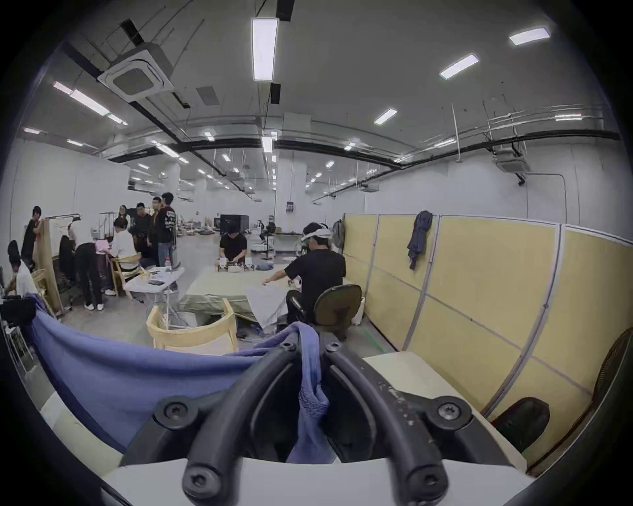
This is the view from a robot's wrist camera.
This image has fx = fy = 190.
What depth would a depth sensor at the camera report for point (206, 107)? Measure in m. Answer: 4.35
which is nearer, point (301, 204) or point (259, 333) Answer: point (259, 333)
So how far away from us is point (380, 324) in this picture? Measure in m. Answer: 1.98
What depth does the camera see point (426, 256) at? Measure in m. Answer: 1.43
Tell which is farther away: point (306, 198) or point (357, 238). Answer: point (306, 198)
